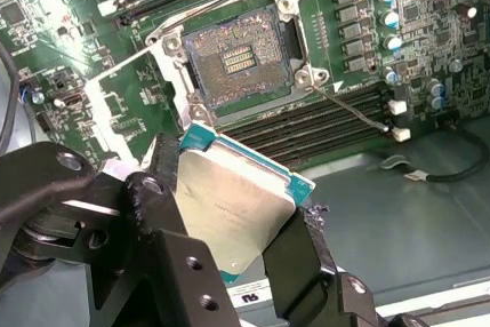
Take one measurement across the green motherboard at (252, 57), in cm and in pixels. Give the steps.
True size ≈ 30.1 cm
Edge pixels: (14, 57), (489, 57)
Size in the image = 489 − 14 = 475 px
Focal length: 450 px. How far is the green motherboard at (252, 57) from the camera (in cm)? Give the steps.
Distance = focal length × true size / size in the image = 450 × 30.1 / 475 = 28.5 cm
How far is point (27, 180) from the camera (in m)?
0.093
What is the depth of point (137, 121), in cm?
31.2
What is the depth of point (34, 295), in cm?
32.5
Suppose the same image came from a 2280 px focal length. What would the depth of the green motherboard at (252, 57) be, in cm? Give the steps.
Distance = focal length × true size / size in the image = 2280 × 30.1 / 475 = 144.5 cm
